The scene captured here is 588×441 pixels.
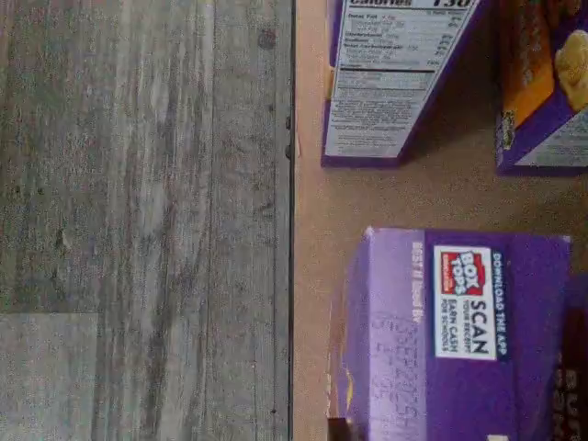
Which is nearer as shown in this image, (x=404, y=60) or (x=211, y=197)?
(x=404, y=60)

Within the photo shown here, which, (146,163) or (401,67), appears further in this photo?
(146,163)

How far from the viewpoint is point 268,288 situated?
39.5cm

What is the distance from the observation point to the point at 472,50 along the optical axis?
34.9cm

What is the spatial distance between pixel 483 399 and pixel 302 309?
0.211 m

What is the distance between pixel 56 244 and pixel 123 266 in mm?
51

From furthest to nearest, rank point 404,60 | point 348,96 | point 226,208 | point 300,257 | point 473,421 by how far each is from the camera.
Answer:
point 226,208
point 300,257
point 348,96
point 404,60
point 473,421

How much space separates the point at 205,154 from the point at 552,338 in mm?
326

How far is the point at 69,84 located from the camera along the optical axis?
42.1 cm

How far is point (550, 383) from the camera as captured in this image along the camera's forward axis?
12.0 cm

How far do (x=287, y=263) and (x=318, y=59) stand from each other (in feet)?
0.465

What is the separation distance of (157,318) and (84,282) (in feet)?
0.191

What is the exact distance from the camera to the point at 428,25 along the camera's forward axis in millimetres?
180

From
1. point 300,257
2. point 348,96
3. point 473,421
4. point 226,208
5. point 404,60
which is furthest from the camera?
point 226,208

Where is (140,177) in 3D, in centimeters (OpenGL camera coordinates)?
(-11.9, 3.9, -40.8)

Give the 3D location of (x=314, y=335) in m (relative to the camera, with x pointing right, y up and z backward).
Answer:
(0.007, -0.061, -0.321)

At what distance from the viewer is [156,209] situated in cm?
40.4

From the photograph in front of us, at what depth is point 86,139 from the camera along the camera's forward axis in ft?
1.354

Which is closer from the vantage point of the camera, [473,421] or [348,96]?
[473,421]

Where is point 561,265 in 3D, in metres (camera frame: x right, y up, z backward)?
(0.058, -0.008, -0.125)

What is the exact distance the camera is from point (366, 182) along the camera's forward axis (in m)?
0.336

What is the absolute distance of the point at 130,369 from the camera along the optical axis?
0.383 m

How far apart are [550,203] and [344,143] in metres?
0.136
